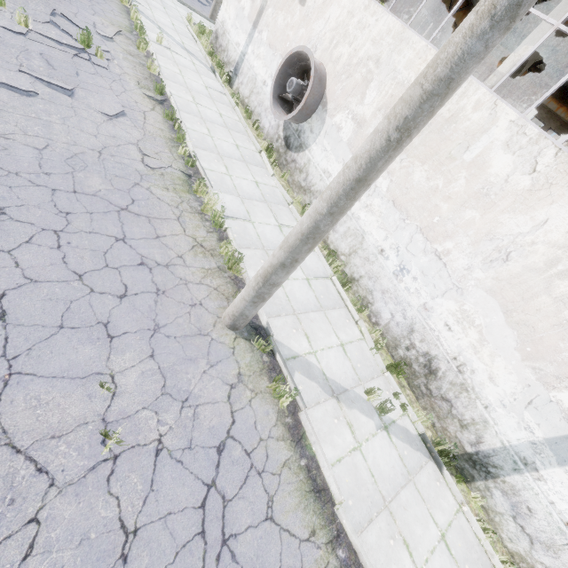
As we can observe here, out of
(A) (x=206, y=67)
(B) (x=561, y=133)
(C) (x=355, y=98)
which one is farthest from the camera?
(B) (x=561, y=133)

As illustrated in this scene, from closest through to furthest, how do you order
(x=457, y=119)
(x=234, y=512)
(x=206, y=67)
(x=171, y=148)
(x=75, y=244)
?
1. (x=234, y=512)
2. (x=75, y=244)
3. (x=457, y=119)
4. (x=171, y=148)
5. (x=206, y=67)

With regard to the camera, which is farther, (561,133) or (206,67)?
(561,133)

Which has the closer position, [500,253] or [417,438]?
[500,253]

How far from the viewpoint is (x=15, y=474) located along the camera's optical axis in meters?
2.98

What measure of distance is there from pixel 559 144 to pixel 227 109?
11.0 metres

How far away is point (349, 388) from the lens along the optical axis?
632 centimetres

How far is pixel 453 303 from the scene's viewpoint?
263 inches

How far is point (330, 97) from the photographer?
9.21 m

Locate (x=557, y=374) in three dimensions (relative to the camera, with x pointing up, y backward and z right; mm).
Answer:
(-1706, -5379, 5186)

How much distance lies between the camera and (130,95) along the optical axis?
8445 millimetres

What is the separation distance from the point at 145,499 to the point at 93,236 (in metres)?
4.20

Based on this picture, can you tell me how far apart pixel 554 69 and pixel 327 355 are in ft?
76.9

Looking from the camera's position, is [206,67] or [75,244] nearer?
[75,244]

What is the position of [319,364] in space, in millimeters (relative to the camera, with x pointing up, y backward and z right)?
(-1768, -6250, 771)

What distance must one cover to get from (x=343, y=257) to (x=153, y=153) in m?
5.98

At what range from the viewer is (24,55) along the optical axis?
6.82 metres

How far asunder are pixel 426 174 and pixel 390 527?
746 cm

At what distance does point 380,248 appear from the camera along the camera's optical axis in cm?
804

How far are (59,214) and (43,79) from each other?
4.26 m

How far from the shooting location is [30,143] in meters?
5.51

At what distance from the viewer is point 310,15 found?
9773mm

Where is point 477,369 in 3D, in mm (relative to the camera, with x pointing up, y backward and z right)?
(-1918, -6359, 4322)
